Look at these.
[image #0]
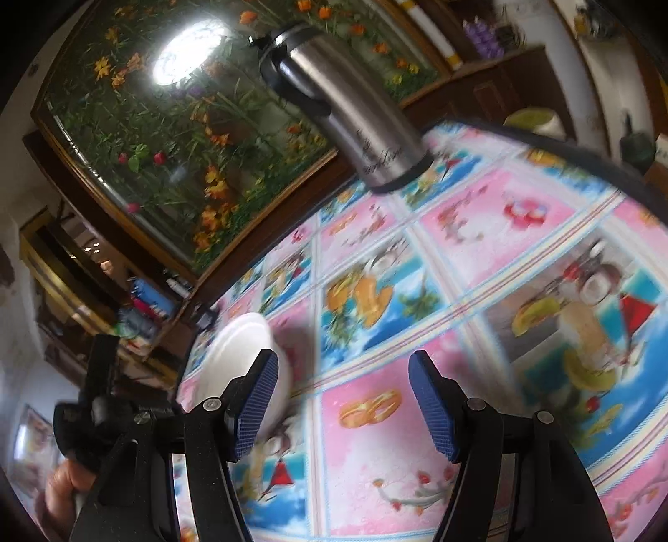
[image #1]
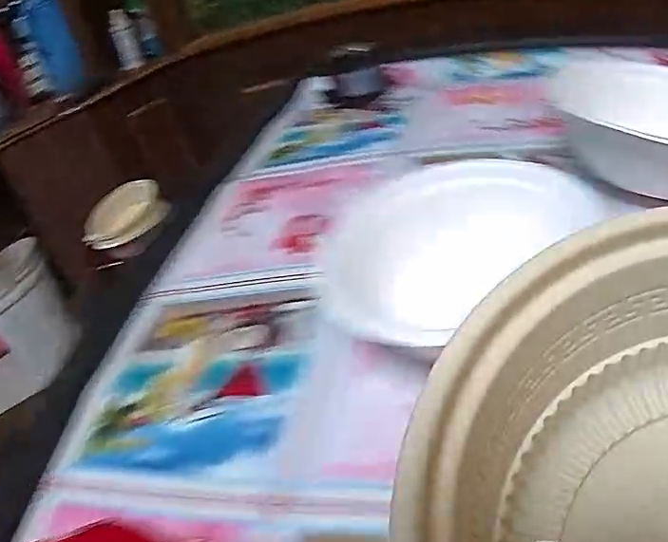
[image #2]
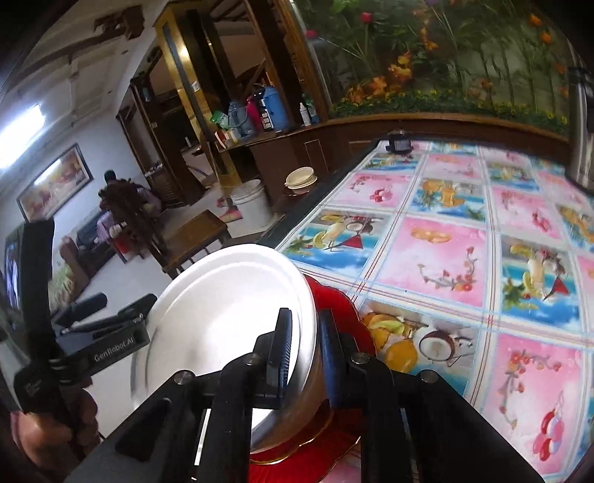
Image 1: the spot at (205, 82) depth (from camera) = 143.9 centimeters
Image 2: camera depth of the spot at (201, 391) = 6.4 centimeters
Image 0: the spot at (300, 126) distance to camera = 102.5 centimeters
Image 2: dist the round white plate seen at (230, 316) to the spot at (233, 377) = 10.8 centimeters
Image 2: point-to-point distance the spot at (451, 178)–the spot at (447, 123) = 89.7 centimeters
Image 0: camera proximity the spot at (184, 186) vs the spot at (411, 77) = the spot at (411, 77)
